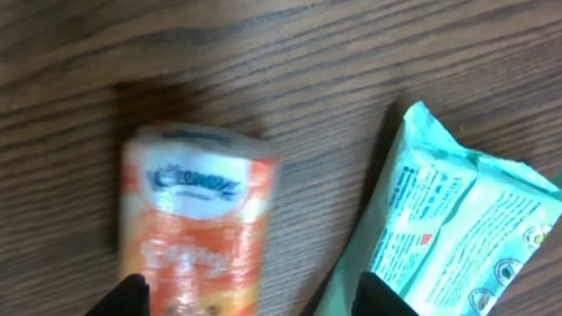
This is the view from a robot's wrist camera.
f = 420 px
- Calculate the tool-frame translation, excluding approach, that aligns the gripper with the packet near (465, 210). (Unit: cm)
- Right: 8.6 centimetres, then down: 2.1 centimetres
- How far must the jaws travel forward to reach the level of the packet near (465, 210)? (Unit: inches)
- 2.6 inches
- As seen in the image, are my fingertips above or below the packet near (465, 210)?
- Below
